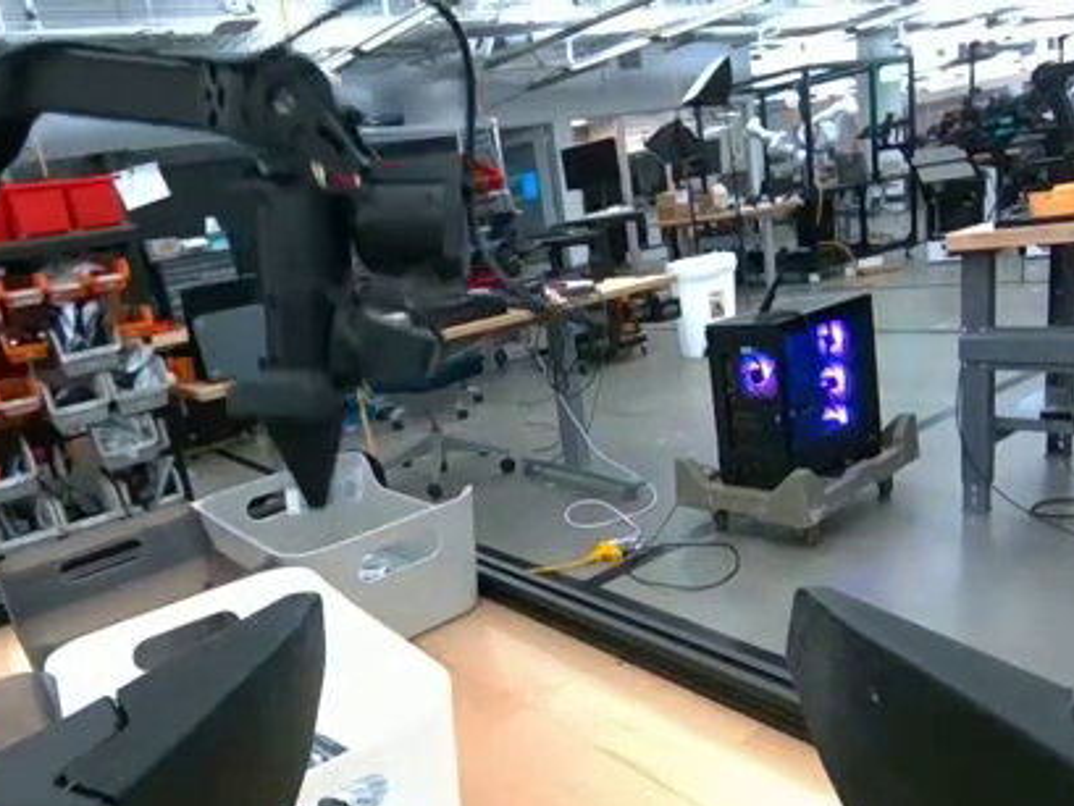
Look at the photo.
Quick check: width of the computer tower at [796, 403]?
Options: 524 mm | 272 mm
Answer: 524 mm
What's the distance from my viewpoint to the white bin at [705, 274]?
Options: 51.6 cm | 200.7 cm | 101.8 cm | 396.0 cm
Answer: 396.0 cm
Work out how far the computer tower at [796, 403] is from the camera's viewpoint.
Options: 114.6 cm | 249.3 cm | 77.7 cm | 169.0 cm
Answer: 249.3 cm
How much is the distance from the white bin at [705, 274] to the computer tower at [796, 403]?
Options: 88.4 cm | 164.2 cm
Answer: 164.2 cm
